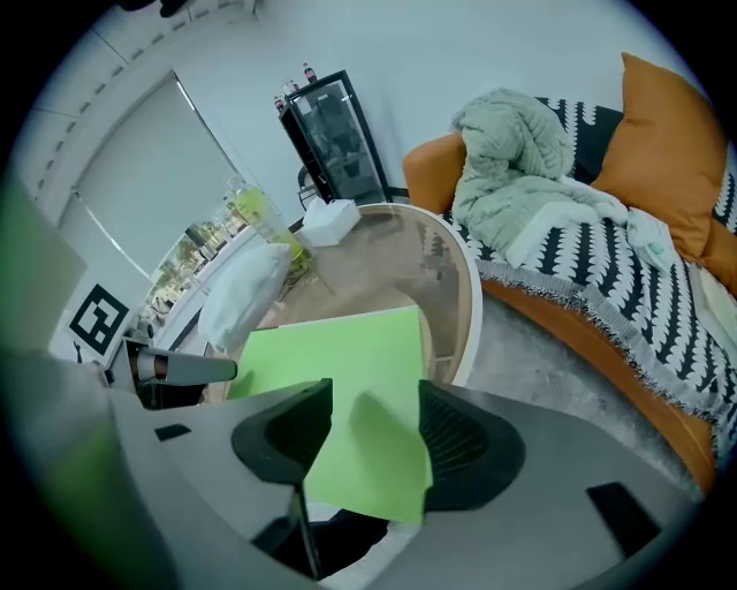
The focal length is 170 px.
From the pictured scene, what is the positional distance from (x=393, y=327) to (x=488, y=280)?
0.374m

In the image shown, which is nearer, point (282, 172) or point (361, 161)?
point (361, 161)

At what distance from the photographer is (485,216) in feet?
1.017

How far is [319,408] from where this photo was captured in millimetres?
81

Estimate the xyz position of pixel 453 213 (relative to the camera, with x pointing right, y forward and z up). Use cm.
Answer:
(19.9, 38.2, 20.1)

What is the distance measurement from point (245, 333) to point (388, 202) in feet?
4.023

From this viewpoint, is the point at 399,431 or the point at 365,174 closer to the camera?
the point at 399,431

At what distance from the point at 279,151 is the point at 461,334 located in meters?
2.216

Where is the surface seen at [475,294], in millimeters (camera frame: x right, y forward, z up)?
(110, 169, 1)

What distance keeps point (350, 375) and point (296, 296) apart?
0.188 metres

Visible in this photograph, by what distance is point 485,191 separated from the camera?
0.339 metres

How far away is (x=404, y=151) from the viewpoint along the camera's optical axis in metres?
1.050

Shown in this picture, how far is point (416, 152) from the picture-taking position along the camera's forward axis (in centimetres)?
34.8

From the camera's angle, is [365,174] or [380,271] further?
[365,174]

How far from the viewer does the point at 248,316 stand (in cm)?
24.9

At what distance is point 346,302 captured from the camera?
23.0cm

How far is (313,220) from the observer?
13.04 inches
